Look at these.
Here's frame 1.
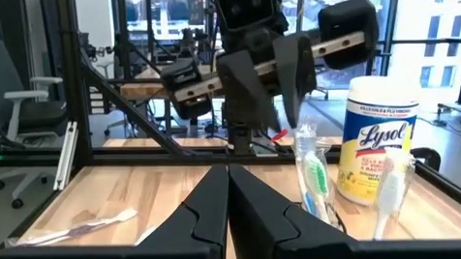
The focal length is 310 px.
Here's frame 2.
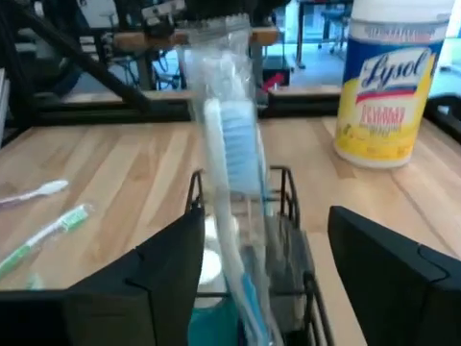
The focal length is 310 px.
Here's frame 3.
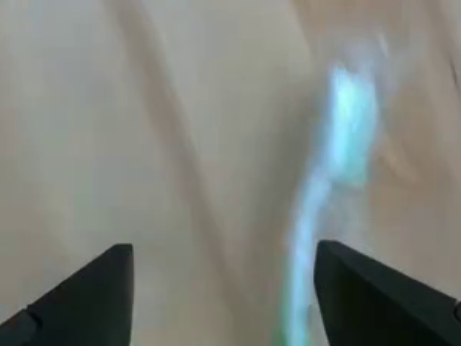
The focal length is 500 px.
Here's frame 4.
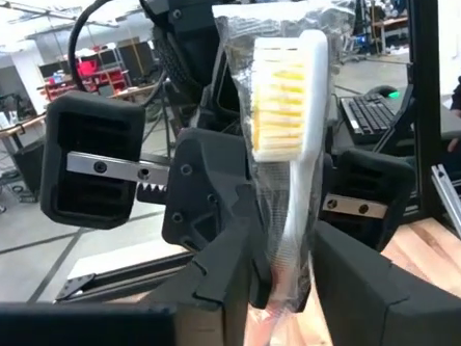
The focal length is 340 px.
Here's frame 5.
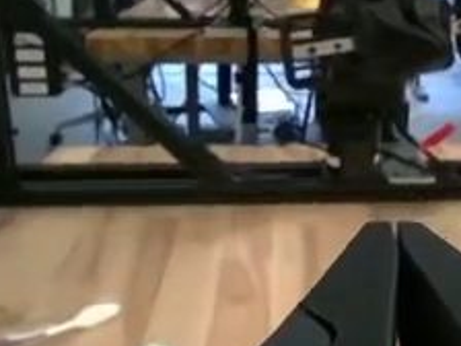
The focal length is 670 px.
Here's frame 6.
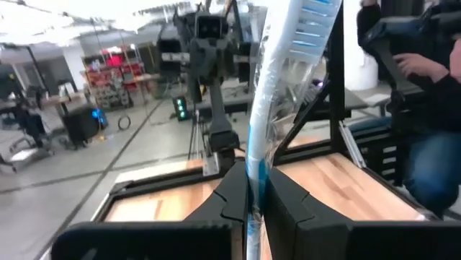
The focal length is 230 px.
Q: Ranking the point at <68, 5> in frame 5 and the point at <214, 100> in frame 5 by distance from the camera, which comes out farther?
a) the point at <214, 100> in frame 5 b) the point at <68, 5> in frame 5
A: a) the point at <214, 100> in frame 5
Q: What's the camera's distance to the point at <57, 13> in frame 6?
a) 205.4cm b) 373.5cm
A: b) 373.5cm
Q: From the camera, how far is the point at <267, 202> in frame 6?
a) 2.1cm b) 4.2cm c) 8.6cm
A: c) 8.6cm
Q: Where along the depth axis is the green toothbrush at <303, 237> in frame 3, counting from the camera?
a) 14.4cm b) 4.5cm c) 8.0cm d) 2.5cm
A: a) 14.4cm
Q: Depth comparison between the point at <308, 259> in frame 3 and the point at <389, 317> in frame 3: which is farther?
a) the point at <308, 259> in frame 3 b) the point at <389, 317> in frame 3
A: a) the point at <308, 259> in frame 3
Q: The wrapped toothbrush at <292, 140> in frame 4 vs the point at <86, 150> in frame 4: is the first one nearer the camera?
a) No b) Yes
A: b) Yes
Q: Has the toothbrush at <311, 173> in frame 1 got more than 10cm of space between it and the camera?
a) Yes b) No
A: a) Yes
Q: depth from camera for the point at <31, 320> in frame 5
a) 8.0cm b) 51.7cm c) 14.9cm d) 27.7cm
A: b) 51.7cm
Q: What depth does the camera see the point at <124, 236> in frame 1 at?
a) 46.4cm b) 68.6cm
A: a) 46.4cm
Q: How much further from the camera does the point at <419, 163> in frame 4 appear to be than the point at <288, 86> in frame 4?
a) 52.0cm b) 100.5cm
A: a) 52.0cm
